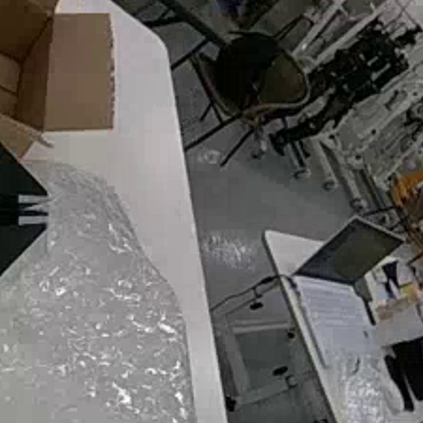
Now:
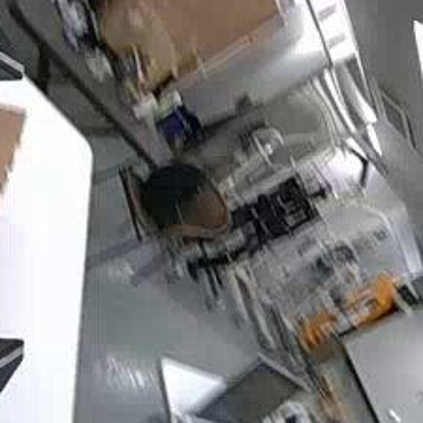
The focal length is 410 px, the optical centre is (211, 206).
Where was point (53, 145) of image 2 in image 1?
[131, 51]
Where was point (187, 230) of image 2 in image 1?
[268, 109]
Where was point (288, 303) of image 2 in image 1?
[377, 162]
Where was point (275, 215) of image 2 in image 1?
[355, 69]
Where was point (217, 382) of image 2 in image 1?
[316, 244]
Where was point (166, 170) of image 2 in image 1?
[234, 44]
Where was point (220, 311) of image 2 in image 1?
[309, 179]
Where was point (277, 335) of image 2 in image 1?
[368, 194]
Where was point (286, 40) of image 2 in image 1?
out of view
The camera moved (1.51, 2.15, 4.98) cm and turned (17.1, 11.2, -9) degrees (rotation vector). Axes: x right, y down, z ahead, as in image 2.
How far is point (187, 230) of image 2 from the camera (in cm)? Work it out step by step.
Match in image 1: (268, 109)
Lens distortion: small
Without the rotation = (268, 109) rotated by (-17.1, -11.2, 9) degrees = (191, 237)
Disparity in y = 237 - 230 = 7 px, too small to triangulate
Estimated depth ≈ 219.2 cm
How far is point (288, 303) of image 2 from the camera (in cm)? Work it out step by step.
Match in image 1: (377, 162)
Lens distortion: small
Without the rotation = (377, 162) rotated by (-17.1, -11.2, 9) degrees = (287, 304)
Disparity in x = 287 - 288 = -1 px, too small to triangulate
Estimated depth ≈ 551.0 cm
